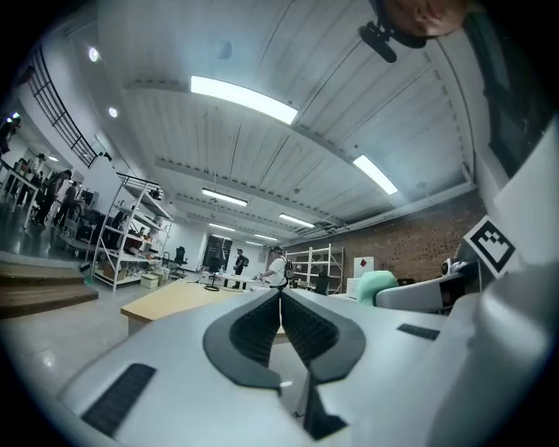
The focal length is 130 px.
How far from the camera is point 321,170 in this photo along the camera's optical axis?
8.047ft

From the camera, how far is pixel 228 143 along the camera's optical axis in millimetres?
2107

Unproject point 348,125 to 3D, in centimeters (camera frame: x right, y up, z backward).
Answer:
(97.9, 138.6, -147.6)

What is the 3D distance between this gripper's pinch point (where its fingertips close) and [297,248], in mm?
5650

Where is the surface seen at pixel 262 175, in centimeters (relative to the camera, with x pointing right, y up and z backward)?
(-38.1, 109.8, -286.8)

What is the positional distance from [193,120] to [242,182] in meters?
1.762

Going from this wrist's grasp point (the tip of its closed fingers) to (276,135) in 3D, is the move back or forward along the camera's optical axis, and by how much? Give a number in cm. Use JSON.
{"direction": "forward", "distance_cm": 177.1}

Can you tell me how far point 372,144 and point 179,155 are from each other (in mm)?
3853

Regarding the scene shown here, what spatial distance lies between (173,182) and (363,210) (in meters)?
5.946

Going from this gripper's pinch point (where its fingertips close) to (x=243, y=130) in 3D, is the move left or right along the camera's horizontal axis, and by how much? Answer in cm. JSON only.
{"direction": "left", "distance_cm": 59.0}

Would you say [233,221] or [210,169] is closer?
[210,169]

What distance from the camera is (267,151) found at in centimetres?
221.9

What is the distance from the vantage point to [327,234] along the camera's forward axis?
5.008 m

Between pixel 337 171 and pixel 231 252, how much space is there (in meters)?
4.851

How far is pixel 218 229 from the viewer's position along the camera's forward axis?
5198 millimetres

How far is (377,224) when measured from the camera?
3352 millimetres

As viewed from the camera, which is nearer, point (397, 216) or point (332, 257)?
point (397, 216)

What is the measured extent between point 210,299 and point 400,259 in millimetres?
3928

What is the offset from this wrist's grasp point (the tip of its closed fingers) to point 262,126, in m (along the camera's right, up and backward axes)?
(-0.265, 1.540, -1.625)

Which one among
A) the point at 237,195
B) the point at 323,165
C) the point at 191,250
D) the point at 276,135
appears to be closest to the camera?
the point at 276,135

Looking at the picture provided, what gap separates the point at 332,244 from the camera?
15.635 feet

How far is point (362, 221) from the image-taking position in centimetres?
351.0

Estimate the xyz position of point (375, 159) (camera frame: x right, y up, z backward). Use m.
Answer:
(1.674, 1.124, -1.876)

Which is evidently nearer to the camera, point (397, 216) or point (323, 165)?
point (323, 165)

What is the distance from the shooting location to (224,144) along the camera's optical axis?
2121mm

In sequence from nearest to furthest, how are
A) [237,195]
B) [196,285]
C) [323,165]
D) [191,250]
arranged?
[196,285], [323,165], [237,195], [191,250]

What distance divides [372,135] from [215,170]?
10.538 feet
